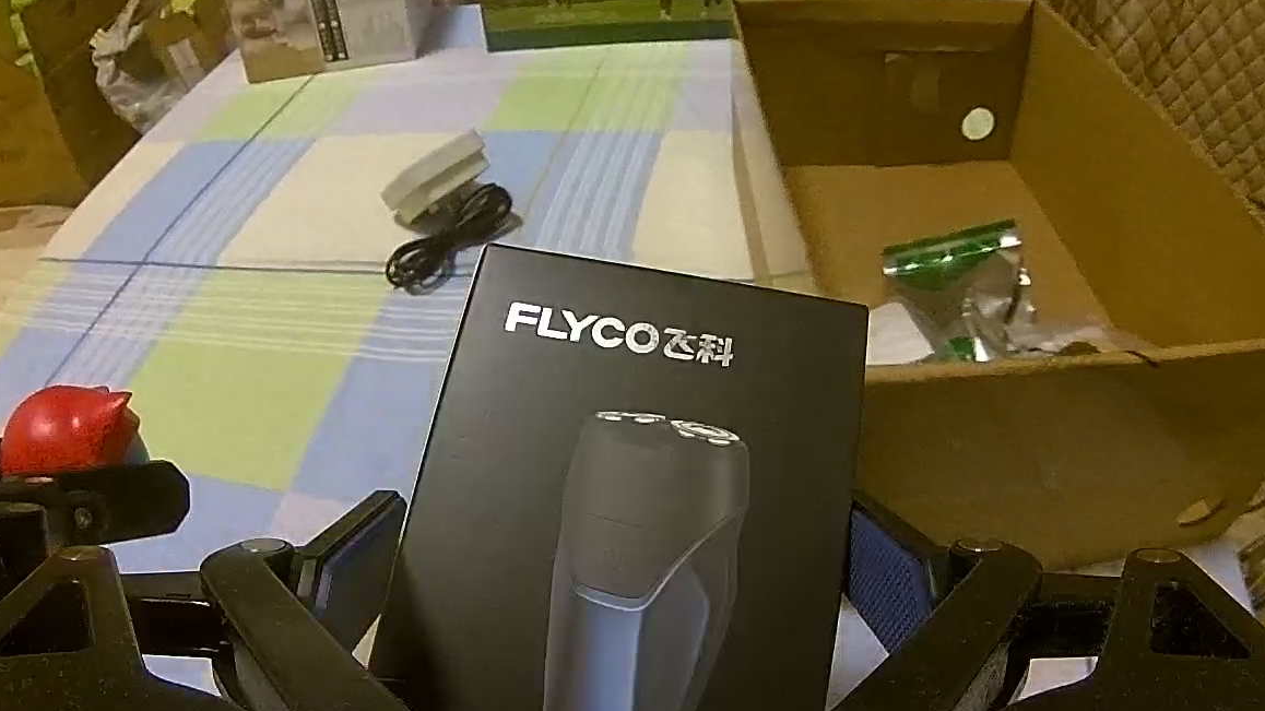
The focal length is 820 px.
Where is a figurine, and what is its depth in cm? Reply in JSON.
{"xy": [66, 429], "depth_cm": 17.2}
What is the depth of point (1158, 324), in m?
0.361
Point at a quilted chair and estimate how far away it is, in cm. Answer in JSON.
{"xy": [1191, 12], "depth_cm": 66.0}
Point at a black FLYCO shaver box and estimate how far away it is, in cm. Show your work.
Location: (634, 493)
Edges: (418, 477), (844, 547)
Size in the image = sqrt((844 - 418)^2 + (547 - 477)^2) = 432 px
Actual size: about 6.9 cm
Distance from the camera = focal length * actual size / size in the image = 820 * 6.9 / 432 = 13.1 cm
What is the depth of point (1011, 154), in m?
0.537
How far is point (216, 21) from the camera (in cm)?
116.4
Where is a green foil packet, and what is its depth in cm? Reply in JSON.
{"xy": [956, 280], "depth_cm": 40.3}
